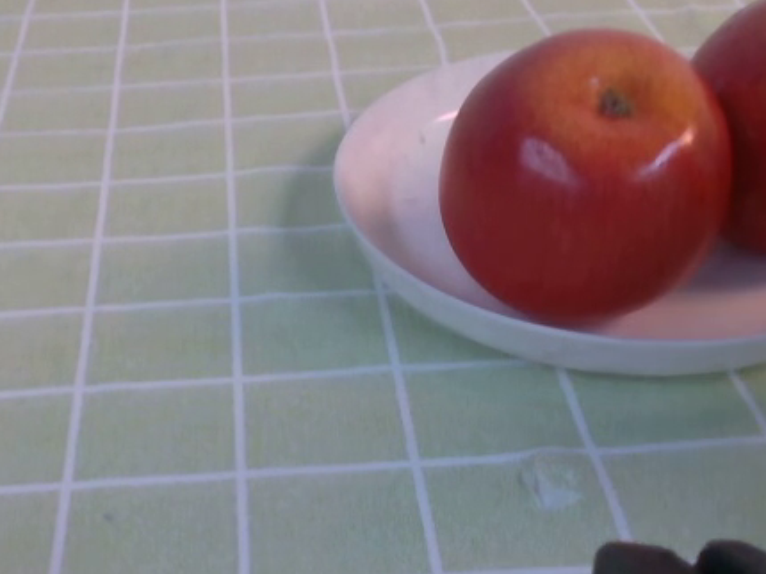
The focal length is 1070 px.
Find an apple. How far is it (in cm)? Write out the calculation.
Location: (585, 184)
Endpoints: (522, 51), (647, 301)
Size in pixels = √((647 − 522)² + (301 − 51)²) = 280 px
Physical size ≈ 7.7 cm
Distance from the camera = focal length × physical size ÷ size in pixels = 1070 × 7.7 ÷ 280 = 29.4 cm
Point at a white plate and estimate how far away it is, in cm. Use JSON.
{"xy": [747, 311], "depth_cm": 33.2}
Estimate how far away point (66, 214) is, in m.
0.40
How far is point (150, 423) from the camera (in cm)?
31.3
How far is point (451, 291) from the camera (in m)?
0.35
